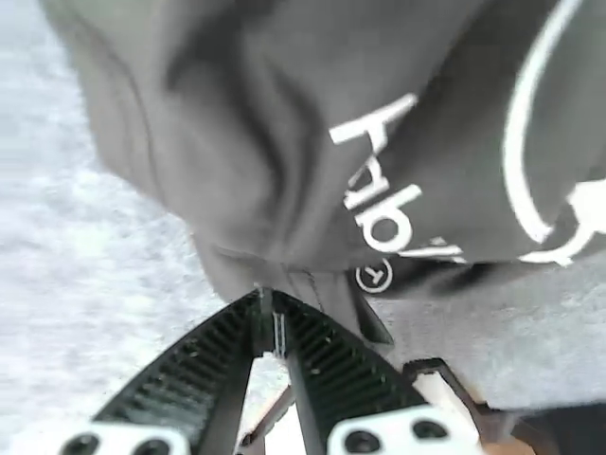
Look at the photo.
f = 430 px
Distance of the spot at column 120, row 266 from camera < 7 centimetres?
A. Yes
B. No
B. No

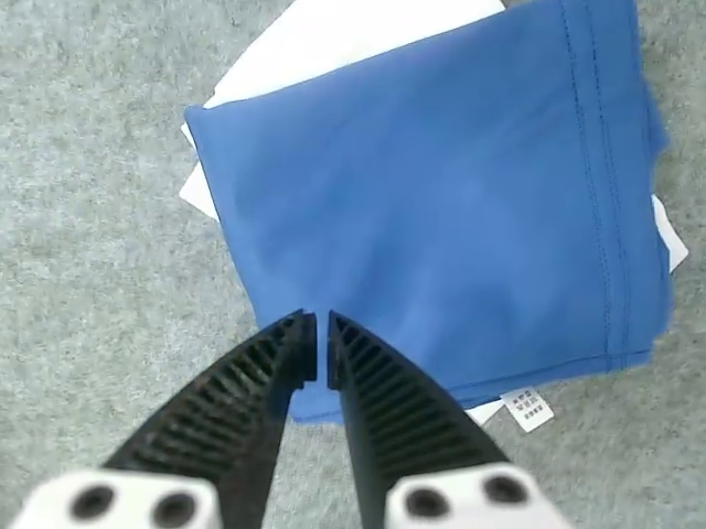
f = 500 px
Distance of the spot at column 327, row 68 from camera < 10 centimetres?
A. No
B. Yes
A. No

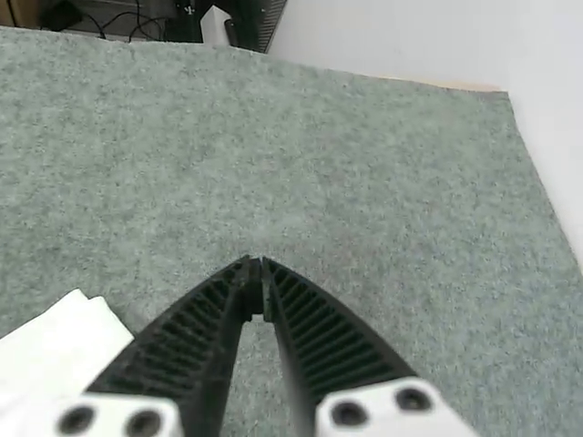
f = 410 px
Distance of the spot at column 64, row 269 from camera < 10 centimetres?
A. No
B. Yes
A. No

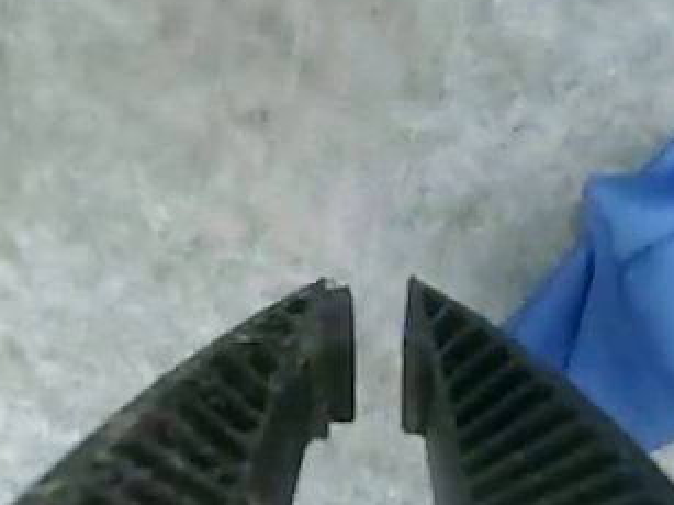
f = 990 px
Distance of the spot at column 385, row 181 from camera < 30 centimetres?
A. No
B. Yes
B. Yes

